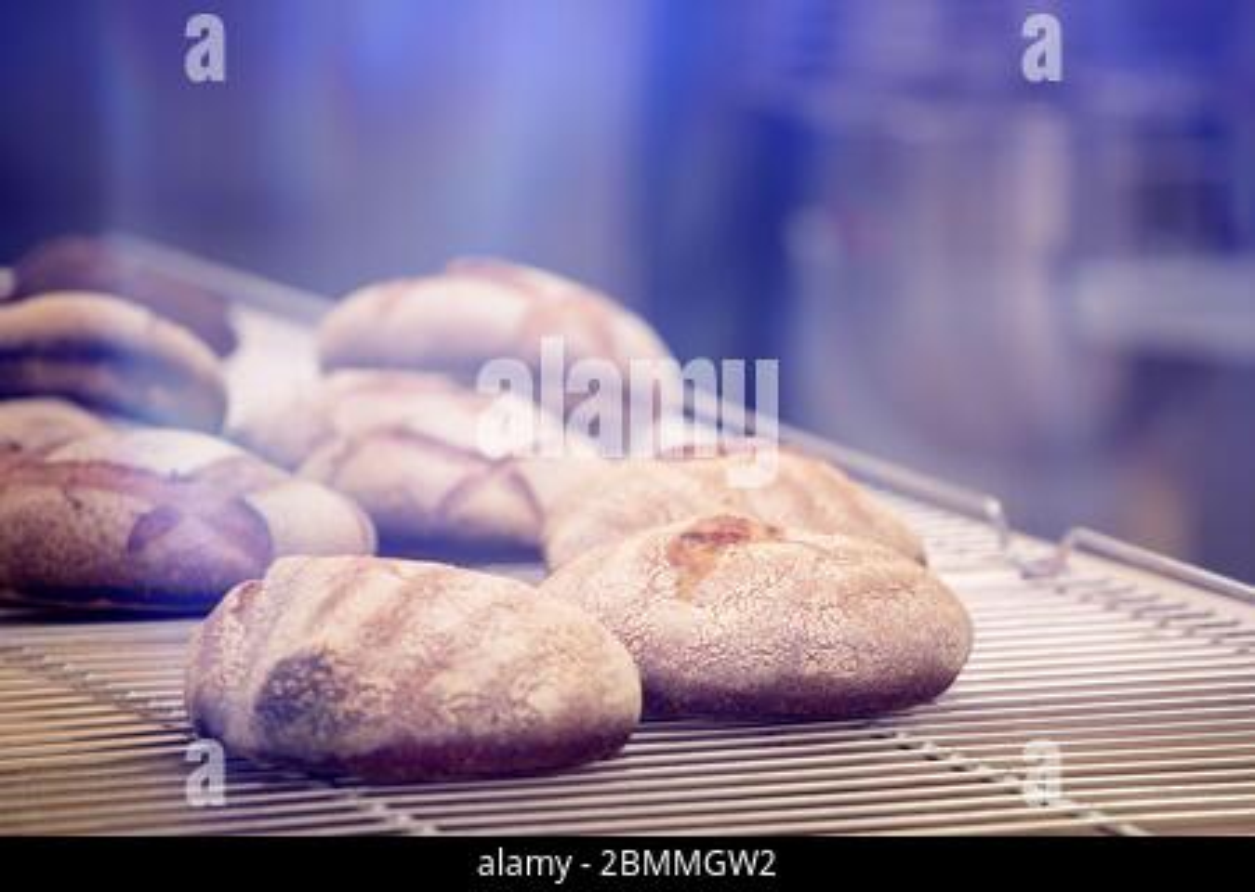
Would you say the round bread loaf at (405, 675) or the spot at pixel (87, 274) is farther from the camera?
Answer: The spot at pixel (87, 274), I'd say.
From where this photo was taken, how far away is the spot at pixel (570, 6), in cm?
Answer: About 215.9 cm from the camera.
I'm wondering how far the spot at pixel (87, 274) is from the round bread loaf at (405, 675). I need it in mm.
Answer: It comes to 661 mm.
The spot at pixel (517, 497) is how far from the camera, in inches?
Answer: Roughly 91.1 in from the viewpoint.
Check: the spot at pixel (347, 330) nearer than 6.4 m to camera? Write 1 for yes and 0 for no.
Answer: 1
